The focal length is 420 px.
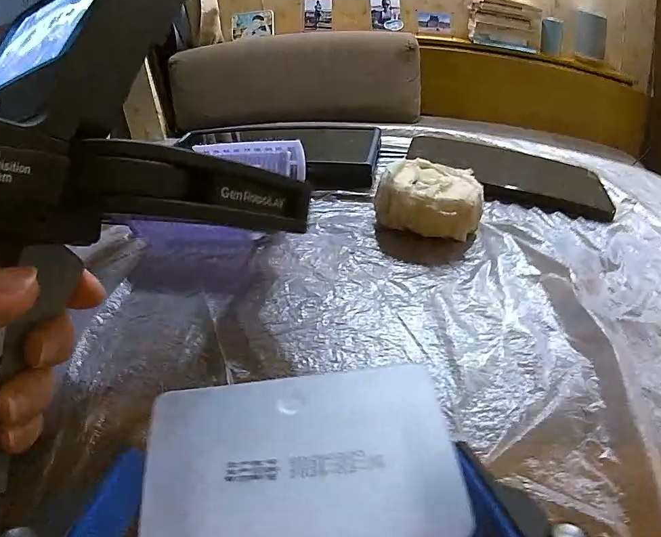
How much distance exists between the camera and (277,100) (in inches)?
57.03

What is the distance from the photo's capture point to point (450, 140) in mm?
305

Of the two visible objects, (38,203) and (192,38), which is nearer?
(38,203)

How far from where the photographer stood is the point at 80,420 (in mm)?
132

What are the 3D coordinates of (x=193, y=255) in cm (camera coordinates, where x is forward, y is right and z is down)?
(21.0, -7.1, -0.8)

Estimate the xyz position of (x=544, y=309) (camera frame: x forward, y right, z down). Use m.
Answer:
(0.167, 0.095, 0.015)

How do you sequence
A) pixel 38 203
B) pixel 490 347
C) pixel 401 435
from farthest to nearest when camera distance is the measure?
pixel 490 347, pixel 401 435, pixel 38 203

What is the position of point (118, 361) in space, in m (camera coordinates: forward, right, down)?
(0.156, -0.089, 0.037)

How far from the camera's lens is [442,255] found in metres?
0.199

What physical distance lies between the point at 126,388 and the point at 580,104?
176.2 centimetres

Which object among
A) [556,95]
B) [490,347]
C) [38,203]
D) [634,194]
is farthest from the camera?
[556,95]

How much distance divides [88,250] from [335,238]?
15.0cm

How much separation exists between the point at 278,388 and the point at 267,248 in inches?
4.32

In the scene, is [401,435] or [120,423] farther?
[120,423]

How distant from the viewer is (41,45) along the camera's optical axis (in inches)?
3.22

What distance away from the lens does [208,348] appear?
15.8 cm

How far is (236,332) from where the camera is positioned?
6.51 inches

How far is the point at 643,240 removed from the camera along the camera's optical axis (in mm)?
212

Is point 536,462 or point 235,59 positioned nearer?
point 536,462

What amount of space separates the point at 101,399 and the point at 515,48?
1718mm

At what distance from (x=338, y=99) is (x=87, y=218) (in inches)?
57.17

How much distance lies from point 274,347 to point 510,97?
63.34 inches

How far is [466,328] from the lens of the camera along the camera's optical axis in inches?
6.30
